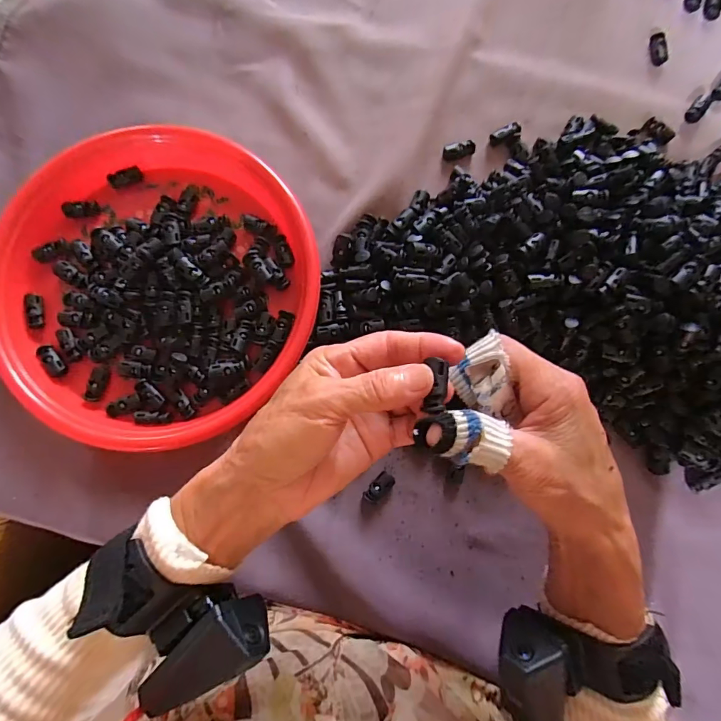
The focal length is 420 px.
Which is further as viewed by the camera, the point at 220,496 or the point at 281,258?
the point at 281,258

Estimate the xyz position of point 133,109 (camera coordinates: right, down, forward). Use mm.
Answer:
(-201, -223, 369)

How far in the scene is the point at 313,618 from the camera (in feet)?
1.04

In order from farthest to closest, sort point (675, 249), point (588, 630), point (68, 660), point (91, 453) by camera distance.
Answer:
1. point (91, 453)
2. point (675, 249)
3. point (588, 630)
4. point (68, 660)

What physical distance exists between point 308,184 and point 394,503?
0.926ft

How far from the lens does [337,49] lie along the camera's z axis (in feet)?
1.25

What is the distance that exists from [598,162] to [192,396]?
387mm

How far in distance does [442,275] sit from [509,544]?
0.22 meters

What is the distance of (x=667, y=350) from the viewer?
0.31m

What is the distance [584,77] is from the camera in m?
0.39

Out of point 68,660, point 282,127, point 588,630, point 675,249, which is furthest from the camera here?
point 282,127

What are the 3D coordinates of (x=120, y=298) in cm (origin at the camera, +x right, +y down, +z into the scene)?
(-19.2, -5.0, 33.3)

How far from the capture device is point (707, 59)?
0.39 m

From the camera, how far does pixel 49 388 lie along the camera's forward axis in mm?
327

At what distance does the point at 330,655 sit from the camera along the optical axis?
283 mm

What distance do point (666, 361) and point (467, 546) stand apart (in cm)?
20.9

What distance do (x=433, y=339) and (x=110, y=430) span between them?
26.1 cm

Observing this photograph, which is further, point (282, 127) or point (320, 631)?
point (282, 127)

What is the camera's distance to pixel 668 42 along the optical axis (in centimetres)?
39.5

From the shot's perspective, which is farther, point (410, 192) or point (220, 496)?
point (410, 192)

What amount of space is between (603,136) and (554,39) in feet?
0.38

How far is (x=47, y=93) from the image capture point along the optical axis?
36.0cm

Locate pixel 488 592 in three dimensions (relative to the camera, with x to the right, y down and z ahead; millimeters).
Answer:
(101, 182, 327)
